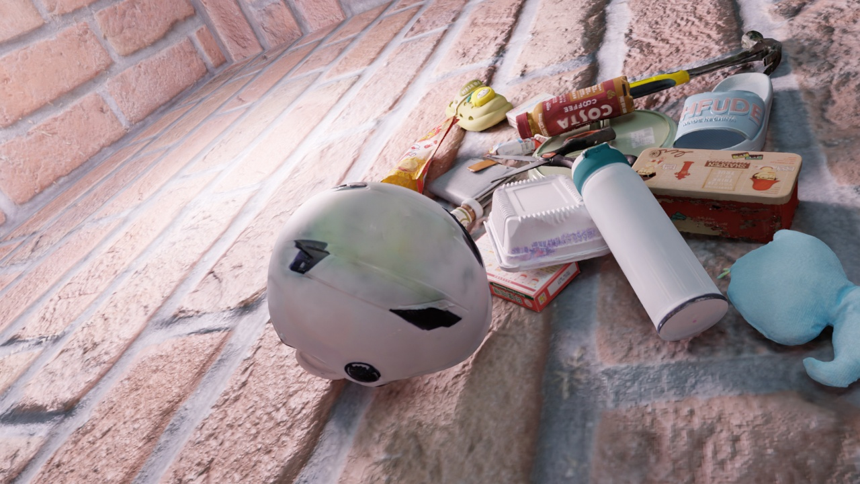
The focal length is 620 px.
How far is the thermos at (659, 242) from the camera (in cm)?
62.7
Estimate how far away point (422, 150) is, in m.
1.04
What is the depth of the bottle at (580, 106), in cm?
95.0
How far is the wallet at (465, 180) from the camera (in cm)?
98.5
